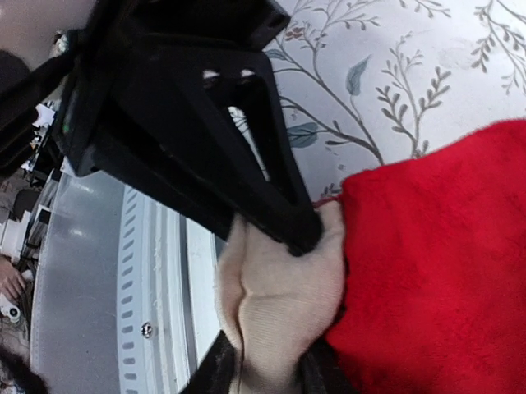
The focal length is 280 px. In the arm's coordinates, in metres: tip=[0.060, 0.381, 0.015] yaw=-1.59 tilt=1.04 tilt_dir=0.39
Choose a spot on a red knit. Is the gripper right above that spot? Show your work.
Red knit: pixel (433, 322)
Going straight down, the gripper lands at: (268, 338)
Error right in the picture ≈ 0.058 m
Error up in the picture ≈ -0.001 m
Picture right, in the arm's axes = (cos(yaw), sin(yaw)) = (cos(-1.59), sin(-1.59)) = (-0.019, -1.000)
Picture up, in the arm's axes = (-sin(yaw), cos(yaw)) = (1.000, -0.019)
Move = error right × picture right + error up × picture up = 0.058 × (-0.019, -1.000) + (-0.001) × (1.000, -0.019) = (-0.002, -0.058) m
New position = tip + move = (0.060, 0.381) + (-0.002, -0.058) = (0.058, 0.323) m
Length of the move = √((-0.002)² + (-0.058)²) = 0.058 m
Lined up (within 0.02 m)? 0.058 ≥ 0.02, so no
